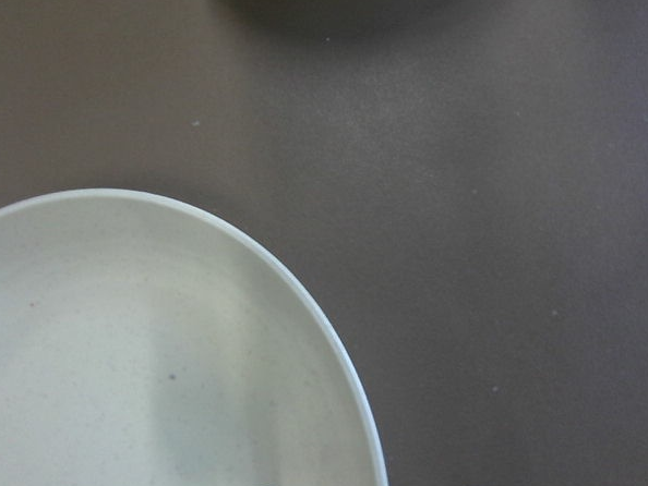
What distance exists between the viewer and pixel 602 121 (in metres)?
0.17

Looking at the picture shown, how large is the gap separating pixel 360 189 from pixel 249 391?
0.265 ft

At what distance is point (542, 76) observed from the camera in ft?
0.59

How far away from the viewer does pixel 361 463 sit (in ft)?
0.50

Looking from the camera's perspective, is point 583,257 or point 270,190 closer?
point 583,257

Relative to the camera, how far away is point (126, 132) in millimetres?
205

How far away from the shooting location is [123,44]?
8.45 inches

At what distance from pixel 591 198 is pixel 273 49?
0.427 ft

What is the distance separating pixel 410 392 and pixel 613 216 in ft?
0.29

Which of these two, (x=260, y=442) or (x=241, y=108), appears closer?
(x=260, y=442)

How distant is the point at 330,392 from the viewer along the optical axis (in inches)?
6.31

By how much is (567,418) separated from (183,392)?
12.6 centimetres

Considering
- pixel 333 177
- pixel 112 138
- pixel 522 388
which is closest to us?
pixel 522 388

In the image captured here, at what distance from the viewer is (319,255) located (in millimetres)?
180

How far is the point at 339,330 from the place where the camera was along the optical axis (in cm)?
17.4

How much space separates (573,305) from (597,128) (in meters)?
0.06

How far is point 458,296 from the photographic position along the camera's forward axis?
168mm

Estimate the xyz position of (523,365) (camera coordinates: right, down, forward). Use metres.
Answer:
(0.063, 0.039, 0.161)

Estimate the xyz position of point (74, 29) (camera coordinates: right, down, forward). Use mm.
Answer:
(-110, -94, 221)

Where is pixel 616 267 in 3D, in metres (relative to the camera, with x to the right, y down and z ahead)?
(0.094, 0.008, 0.161)

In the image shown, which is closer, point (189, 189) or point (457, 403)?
point (457, 403)

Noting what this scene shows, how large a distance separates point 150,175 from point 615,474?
189 millimetres

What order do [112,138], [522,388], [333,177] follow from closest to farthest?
[522,388] → [333,177] → [112,138]
